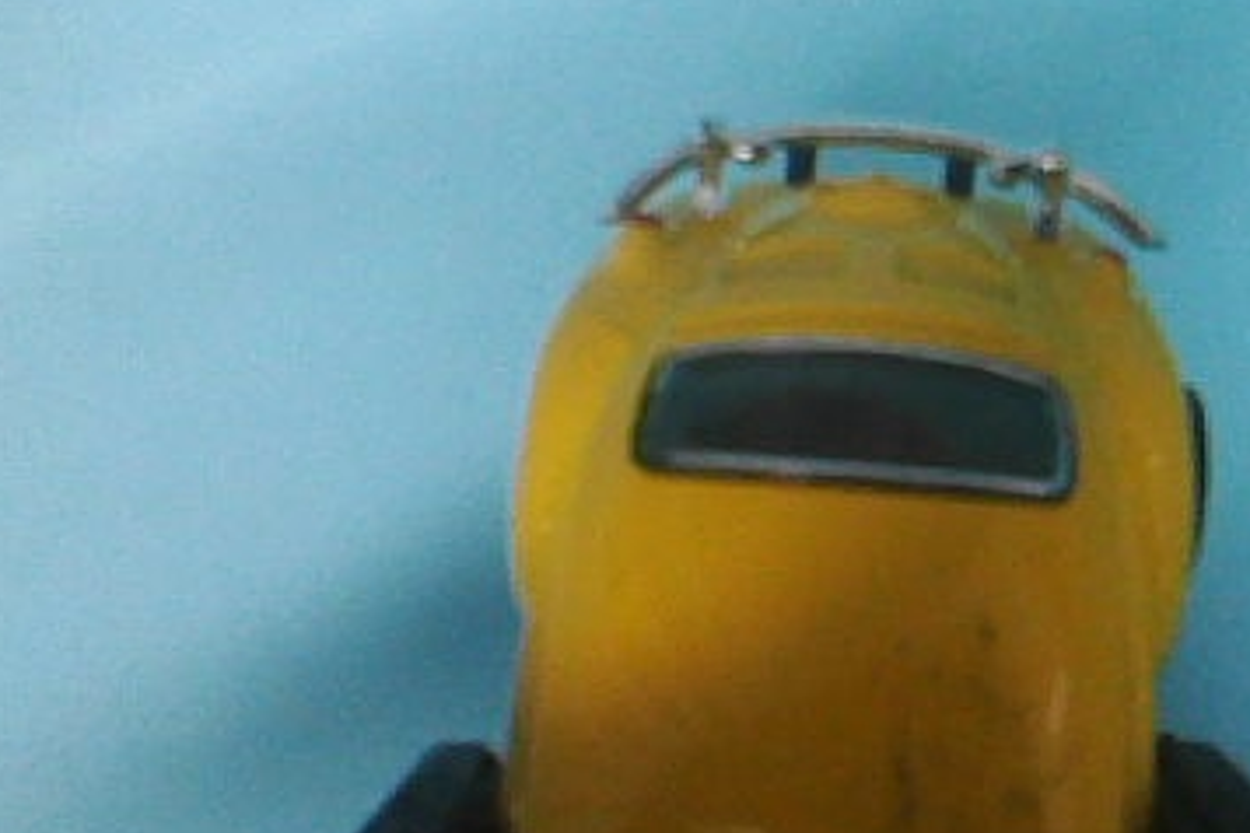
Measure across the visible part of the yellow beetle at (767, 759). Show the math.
Actual size ≈ 3.6 cm
Edge pixels: (513, 739), (1152, 791)
Size in pixels = sqrt((1152 - 513)^2 + (791 - 739)^2) = 641 px
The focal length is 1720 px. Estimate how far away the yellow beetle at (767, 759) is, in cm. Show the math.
Depth = focal length * actual size / size in pixels = 1720 * 3.6 / 641 = 9.7 cm
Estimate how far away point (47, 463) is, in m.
0.181
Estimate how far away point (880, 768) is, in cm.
9.2
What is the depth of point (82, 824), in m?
0.176
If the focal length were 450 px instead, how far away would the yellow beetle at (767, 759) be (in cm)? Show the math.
Depth = focal length * actual size / size in pixels = 450 * 3.6 / 641 = 2.5 cm
